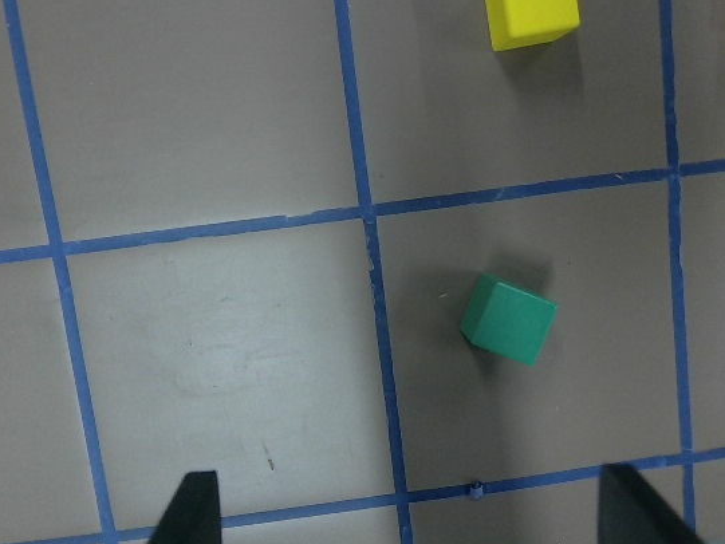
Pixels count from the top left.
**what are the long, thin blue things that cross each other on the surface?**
lines forming a grid

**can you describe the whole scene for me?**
the camera looks down at a grey surface marked with a grid of blue lines. a green block sits in one of the grid squares, and a yellow block is partly cut off at the top edge. two dark gripper fingertips poke in at the bottom.

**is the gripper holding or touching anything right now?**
no, nothing

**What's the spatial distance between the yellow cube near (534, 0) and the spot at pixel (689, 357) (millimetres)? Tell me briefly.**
approx 309 millimeters

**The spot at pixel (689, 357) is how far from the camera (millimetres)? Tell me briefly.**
About 511 millimeters from the camera.

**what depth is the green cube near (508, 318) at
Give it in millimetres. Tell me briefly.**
Close to 437 millimeters.

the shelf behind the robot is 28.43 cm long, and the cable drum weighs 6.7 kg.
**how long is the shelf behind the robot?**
the shelf behind the robot is 28.43 cm long.

